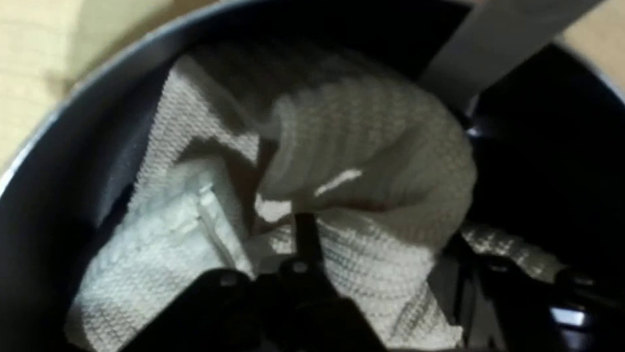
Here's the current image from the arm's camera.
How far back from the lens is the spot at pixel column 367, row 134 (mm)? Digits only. 161
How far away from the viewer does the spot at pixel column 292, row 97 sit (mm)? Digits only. 158
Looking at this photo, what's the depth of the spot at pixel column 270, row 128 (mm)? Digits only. 163
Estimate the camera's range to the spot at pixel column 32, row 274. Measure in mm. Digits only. 147
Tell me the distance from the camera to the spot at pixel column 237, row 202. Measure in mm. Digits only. 174
